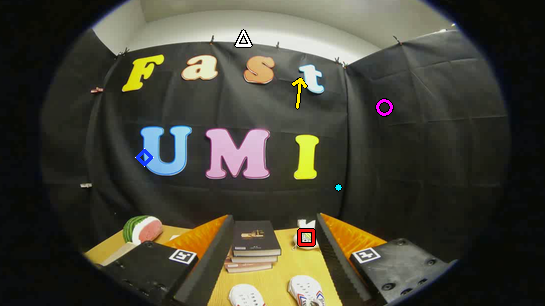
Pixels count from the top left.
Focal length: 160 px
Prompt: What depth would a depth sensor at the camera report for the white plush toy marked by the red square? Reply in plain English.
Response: Roughly 58.0 centimeters.

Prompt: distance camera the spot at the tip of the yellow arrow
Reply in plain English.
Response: The depth is 101.3 centimeters.

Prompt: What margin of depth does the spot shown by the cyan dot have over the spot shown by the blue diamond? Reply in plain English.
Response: About 29.4 centimeters further away.

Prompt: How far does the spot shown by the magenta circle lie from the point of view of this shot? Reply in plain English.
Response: Close to 83.7 centimeters.

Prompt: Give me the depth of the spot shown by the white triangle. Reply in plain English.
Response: 93.6 centimeters from the camera.

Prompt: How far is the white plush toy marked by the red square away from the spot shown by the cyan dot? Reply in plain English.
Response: Best guess: 59.1 centimeters.

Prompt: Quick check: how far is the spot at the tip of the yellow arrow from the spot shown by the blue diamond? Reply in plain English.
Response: About 117.5 centimeters apart.

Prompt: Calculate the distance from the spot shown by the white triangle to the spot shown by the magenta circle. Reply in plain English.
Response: Somewhere around 116.5 centimeters.

